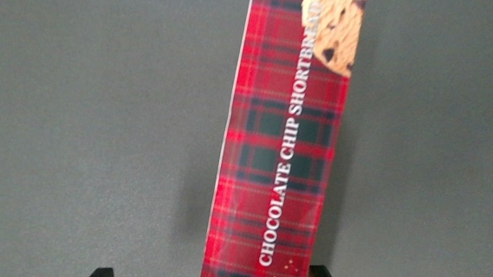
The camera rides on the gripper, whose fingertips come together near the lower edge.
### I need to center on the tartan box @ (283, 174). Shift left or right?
right

